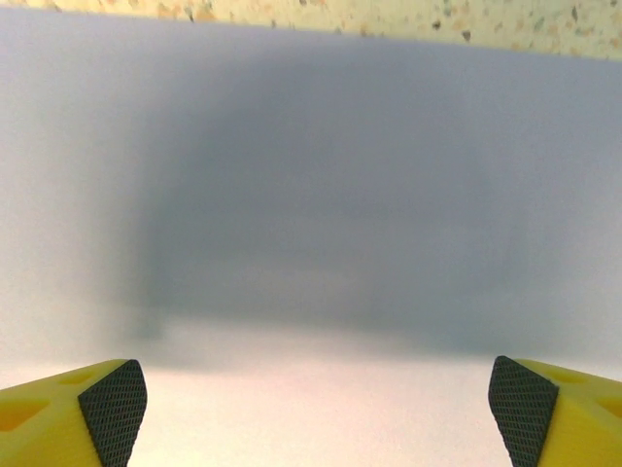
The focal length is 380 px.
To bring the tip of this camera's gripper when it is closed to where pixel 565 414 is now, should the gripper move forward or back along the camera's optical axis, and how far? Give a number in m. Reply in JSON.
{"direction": "back", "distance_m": 0.026}

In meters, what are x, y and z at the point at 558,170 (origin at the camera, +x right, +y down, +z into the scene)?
(0.070, -0.019, 0.107)

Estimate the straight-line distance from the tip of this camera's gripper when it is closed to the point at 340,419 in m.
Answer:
0.03

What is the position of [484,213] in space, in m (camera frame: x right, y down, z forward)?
(0.049, -0.007, 0.108)

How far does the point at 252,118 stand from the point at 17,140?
0.214ft

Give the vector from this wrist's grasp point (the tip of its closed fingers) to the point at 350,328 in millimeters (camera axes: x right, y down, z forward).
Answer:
(10, -8, 18)

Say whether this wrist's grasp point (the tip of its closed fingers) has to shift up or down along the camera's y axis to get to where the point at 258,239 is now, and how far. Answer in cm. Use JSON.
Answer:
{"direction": "up", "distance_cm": 3.4}

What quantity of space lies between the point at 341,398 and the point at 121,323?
0.225 ft

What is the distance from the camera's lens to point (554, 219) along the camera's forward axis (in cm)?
10.8

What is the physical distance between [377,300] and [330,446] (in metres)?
0.05

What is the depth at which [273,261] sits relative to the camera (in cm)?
10.9

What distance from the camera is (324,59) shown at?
10.2cm

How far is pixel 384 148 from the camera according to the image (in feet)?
0.34

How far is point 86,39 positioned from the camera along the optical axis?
0.10 meters

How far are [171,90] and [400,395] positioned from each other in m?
0.11

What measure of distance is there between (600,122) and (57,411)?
0.14 meters

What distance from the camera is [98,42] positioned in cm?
10.1

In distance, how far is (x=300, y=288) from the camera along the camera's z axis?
110 mm

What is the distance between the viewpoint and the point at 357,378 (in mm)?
113

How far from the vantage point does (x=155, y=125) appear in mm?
104

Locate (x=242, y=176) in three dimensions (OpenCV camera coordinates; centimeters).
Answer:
(-1.9, -1.7, 10.6)

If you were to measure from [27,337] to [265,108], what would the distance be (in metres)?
0.10
